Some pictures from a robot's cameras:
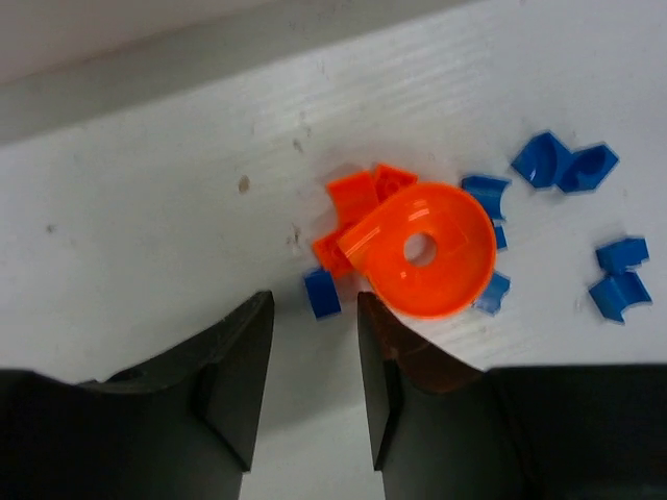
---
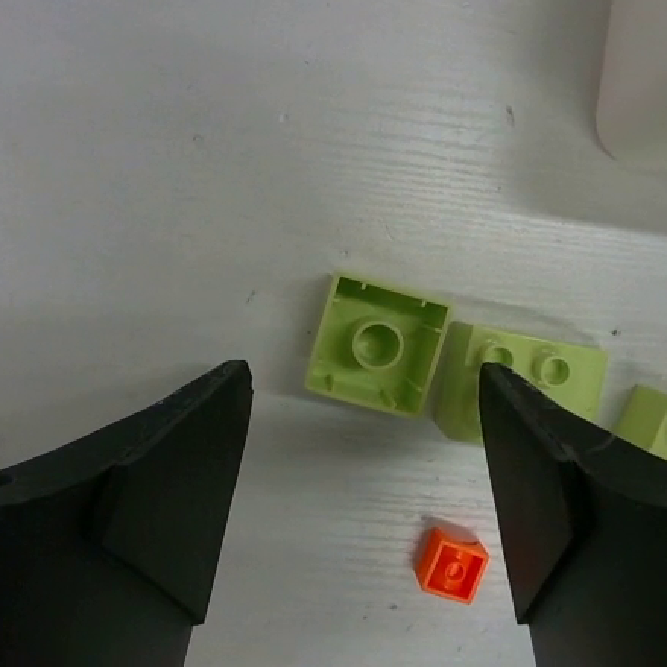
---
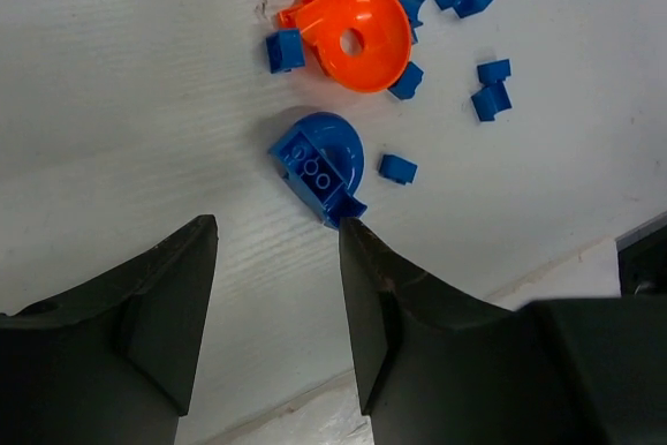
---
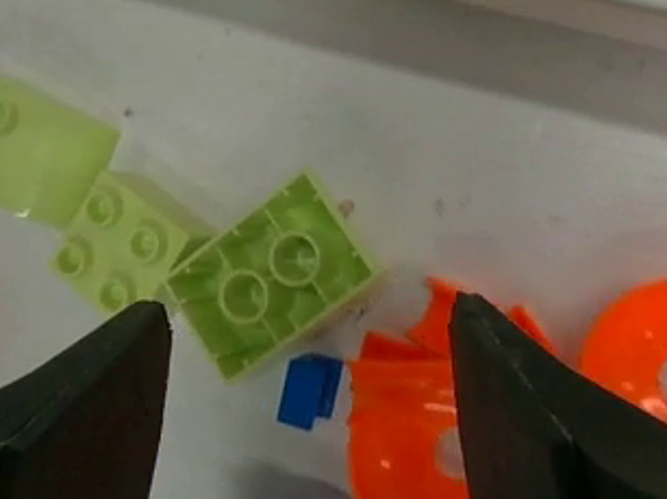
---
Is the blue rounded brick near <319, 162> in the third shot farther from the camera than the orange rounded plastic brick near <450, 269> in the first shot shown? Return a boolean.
true
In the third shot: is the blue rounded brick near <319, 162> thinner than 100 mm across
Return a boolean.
true
